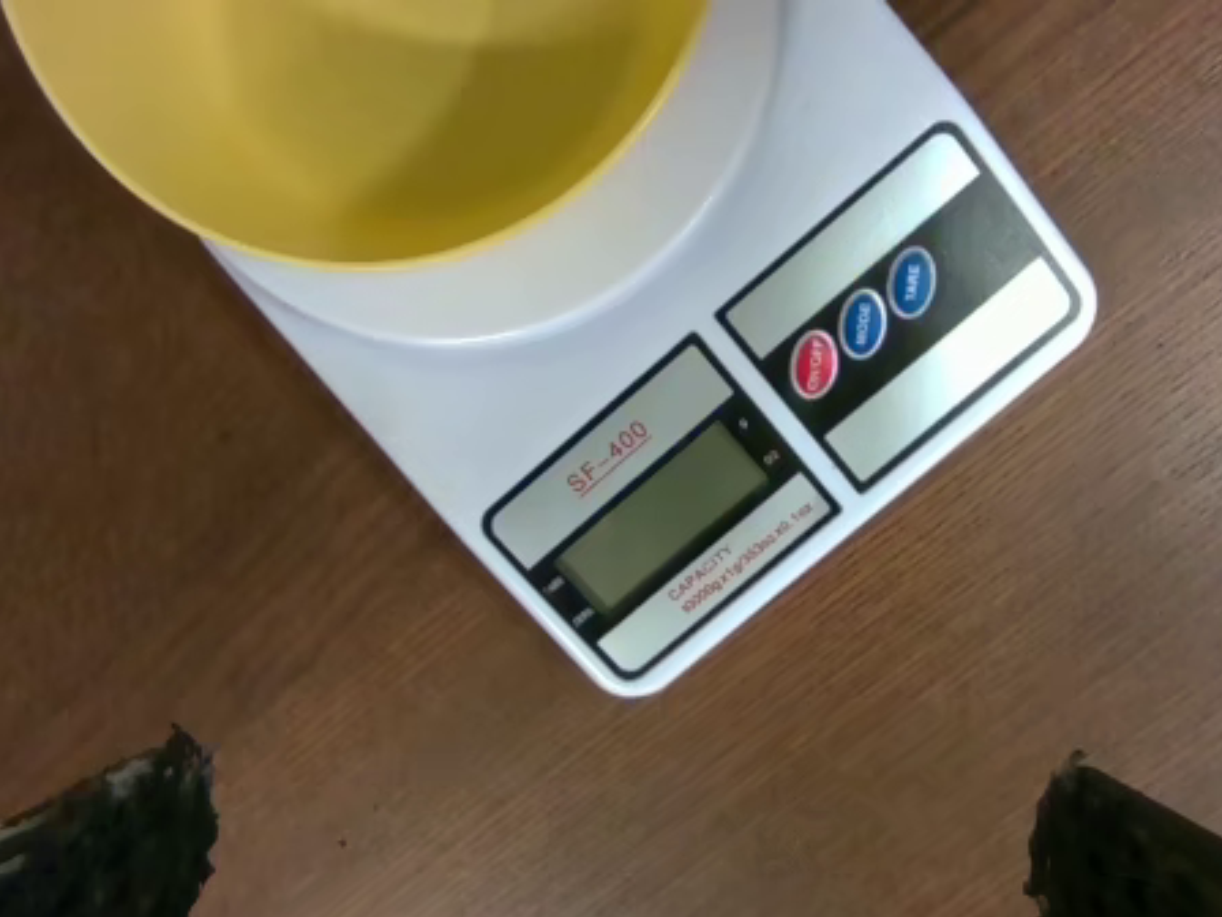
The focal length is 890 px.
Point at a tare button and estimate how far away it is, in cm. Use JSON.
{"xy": [863, 312], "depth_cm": 20.4}
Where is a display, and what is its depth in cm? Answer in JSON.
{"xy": [699, 487], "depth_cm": 21.1}
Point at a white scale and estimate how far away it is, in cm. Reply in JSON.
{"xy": [656, 386], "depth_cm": 20.5}
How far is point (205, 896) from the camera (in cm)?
24.8
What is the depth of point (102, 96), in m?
0.148
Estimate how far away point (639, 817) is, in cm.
24.0
